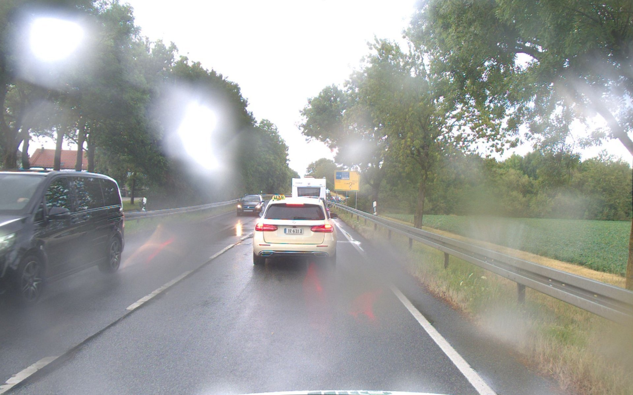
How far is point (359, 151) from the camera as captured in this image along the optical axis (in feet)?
140

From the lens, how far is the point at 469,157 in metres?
30.4

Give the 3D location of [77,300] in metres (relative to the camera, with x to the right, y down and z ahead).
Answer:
(-3.68, 1.52, 8.03)

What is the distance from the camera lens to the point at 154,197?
122 ft

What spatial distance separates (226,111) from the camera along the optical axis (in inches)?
1426

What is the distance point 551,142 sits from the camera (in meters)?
12.6

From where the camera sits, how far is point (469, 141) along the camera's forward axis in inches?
1231

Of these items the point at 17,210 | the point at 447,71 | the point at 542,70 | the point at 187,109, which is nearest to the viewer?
the point at 17,210

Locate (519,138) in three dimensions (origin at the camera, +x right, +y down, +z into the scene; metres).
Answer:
(5.20, -1.39, 14.00)

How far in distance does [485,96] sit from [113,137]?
27.5 meters

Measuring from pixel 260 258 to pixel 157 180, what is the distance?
1054 inches

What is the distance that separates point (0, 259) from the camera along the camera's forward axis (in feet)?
24.0

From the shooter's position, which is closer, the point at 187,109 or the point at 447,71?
the point at 447,71

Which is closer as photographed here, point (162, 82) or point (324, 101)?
point (162, 82)

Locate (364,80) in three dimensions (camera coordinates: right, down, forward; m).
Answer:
(2.05, -5.27, 25.78)

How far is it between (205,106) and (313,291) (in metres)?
28.5

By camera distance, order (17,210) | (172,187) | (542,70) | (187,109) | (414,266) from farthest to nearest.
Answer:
(172,187), (187,109), (414,266), (542,70), (17,210)

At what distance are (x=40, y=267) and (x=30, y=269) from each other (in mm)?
130

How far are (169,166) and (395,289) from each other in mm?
29357

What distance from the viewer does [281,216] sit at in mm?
10880

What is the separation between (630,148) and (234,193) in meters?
61.0

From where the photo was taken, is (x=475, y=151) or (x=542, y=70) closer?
(x=542, y=70)

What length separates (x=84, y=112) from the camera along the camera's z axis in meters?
29.2
